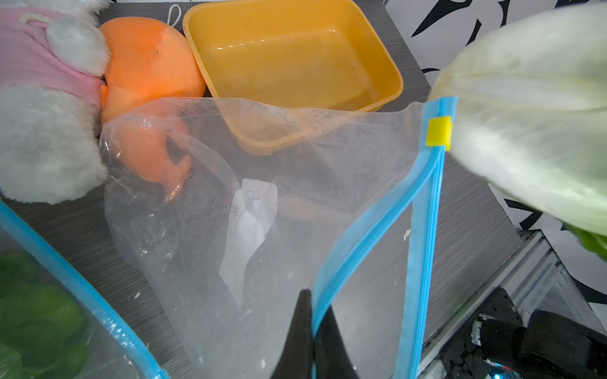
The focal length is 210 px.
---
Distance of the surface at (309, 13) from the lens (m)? 0.426 m
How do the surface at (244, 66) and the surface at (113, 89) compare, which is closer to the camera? The surface at (113, 89)
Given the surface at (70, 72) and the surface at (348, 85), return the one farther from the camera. The surface at (348, 85)
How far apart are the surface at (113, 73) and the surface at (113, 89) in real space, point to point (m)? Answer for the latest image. 0.017 m
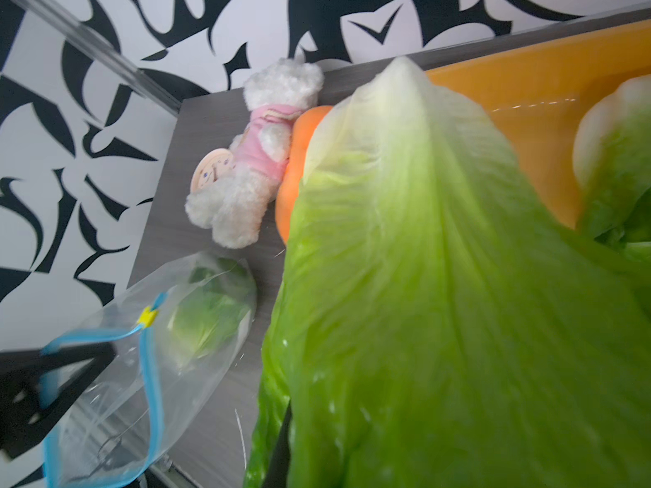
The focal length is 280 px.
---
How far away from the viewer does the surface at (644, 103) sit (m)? 0.237 m
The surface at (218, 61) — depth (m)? 0.586 m
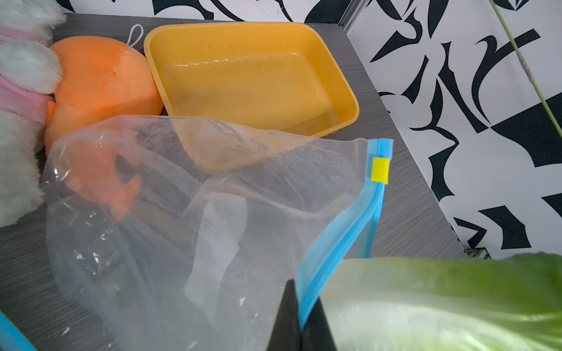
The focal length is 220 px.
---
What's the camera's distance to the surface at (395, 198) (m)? 0.502 m
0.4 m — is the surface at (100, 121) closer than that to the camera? Yes
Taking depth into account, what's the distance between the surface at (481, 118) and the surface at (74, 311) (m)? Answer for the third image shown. 0.766 m
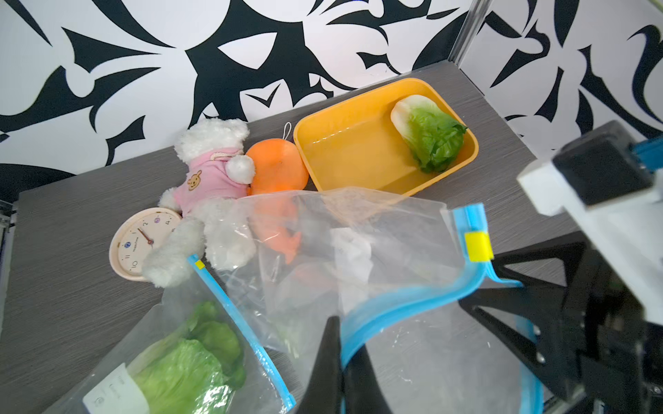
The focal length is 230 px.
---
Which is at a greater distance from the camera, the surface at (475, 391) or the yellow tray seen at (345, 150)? The yellow tray seen at (345, 150)
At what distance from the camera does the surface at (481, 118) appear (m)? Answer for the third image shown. 0.468 m
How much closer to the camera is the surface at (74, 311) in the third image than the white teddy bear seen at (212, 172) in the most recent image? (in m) 0.124 m
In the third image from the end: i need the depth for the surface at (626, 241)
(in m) 0.217 m
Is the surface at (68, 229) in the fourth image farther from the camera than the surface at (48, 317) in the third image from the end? No
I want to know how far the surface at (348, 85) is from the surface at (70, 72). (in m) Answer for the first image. 0.418 m
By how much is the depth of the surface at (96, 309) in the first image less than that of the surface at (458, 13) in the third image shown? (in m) 0.239 m
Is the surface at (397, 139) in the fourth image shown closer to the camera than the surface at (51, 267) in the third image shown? No
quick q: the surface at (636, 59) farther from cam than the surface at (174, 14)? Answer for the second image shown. No
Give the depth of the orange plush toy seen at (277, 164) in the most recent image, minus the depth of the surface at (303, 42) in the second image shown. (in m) -0.084 m
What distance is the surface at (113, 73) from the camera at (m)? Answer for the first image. 0.244 m
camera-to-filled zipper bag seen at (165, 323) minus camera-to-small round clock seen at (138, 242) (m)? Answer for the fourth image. -0.084 m
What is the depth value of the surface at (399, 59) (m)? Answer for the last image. 0.639 m
